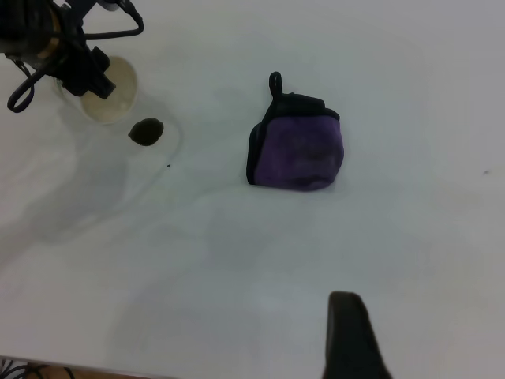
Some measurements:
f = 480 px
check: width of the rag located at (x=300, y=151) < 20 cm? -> yes
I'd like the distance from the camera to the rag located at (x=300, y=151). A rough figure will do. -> Looks like 56 cm.
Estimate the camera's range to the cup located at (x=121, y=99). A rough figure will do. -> Depth: 61 cm.
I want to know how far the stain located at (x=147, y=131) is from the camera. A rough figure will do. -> Roughly 62 cm from the viewpoint.
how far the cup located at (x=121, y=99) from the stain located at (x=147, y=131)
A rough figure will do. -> Around 5 cm.
